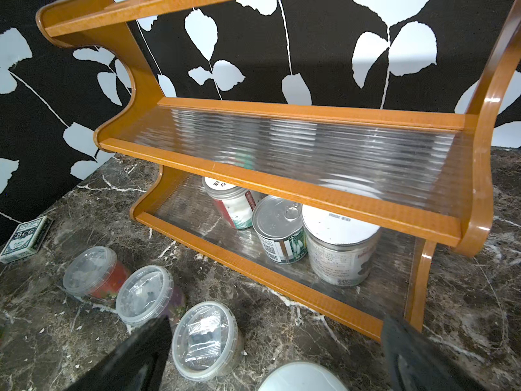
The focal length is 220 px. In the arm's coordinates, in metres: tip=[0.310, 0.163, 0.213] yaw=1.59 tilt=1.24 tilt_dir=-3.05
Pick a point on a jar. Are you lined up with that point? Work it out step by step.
Jar: at (298, 377)
Going straight down, the gripper lands at: (300, 370)
Error right in the image ≈ -0.002 m
Error up in the image ≈ -0.004 m
Image right, in the arm's axes = (cos(yaw), sin(yaw)) = (cos(1.59), sin(1.59)) = (-0.019, 1.000)
Image up, in the arm's axes = (-sin(yaw), cos(yaw)) = (-1.000, -0.019)
Move = error right * image right + error up * image up = -0.002 * (-0.019, 1.000) + (-0.004) * (-1.000, -0.019) = (0.004, -0.002) m
Target = tip + move = (0.310, 0.163) + (0.004, -0.002) = (0.314, 0.161) m
Length of the move = sqrt(0.004^2 + (-0.002)^2) = 0.004 m
Lined up (within 0.02 m)? 0.004 < 0.02, so yes
